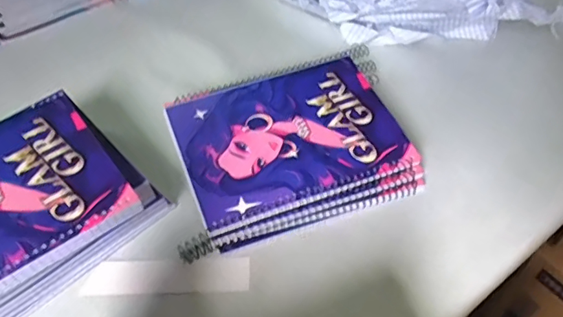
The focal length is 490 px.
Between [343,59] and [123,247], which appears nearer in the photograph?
[123,247]

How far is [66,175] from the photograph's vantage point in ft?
1.254

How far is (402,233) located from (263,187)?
12.6 centimetres

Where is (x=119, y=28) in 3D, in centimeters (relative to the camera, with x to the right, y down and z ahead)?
(-20.2, -16.1, 61.5)

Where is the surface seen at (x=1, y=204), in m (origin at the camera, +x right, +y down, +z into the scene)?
(-0.206, 0.034, 0.364)

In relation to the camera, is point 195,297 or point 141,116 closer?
point 195,297

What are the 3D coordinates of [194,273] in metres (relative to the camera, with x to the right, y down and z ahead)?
(-0.072, 0.095, 0.406)

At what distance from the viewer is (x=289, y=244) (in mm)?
423

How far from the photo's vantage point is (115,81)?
1.831ft

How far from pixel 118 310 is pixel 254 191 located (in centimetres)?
14.2

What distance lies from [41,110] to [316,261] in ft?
0.876

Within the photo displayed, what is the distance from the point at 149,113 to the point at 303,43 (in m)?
0.207

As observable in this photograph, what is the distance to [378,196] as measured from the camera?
44.0cm

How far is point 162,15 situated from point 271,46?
152 mm

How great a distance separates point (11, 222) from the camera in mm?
355

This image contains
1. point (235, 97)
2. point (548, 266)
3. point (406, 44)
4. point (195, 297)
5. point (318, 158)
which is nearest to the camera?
point (195, 297)

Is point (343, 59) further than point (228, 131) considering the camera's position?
Yes

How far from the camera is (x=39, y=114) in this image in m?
0.422

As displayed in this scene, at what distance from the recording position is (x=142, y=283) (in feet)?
1.316

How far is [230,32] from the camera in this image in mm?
623

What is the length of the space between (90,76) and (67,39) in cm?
8.1

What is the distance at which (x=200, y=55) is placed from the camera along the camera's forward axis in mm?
601

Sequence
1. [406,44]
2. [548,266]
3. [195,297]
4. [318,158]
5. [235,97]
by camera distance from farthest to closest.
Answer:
[548,266]
[406,44]
[235,97]
[318,158]
[195,297]
